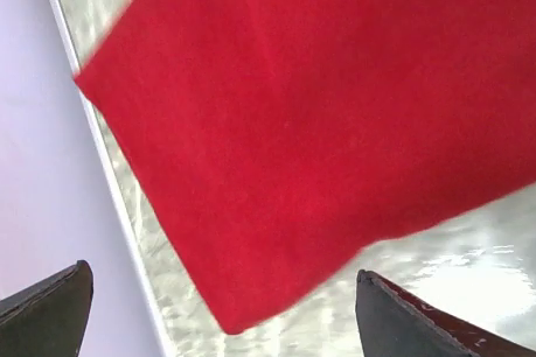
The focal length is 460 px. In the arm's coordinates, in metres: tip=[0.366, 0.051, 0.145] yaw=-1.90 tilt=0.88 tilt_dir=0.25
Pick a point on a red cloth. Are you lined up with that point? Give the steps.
Red cloth: pixel (311, 102)
Going straight down, the gripper lands at: (346, 228)
Gap right in the picture ≈ -0.020 m
Gap up in the picture ≈ 0.064 m
Picture right, in the arm's axes = (cos(yaw), sin(yaw)) = (cos(-1.90), sin(-1.90)) = (-0.323, -0.946)
Picture up, in the arm's axes = (-sin(yaw), cos(yaw)) = (0.946, -0.323)
Move = gap right × picture right + gap up × picture up = -0.020 × (-0.323, -0.946) + 0.064 × (0.946, -0.323) = (0.067, -0.002) m
New position = tip + move = (0.366, 0.051) + (0.067, -0.002) = (0.433, 0.049) m
Distance to move = √(0.067² + (-0.002)²) = 0.067 m
Lined up (within 0.02 m)? 0.067 ≥ 0.02, so no
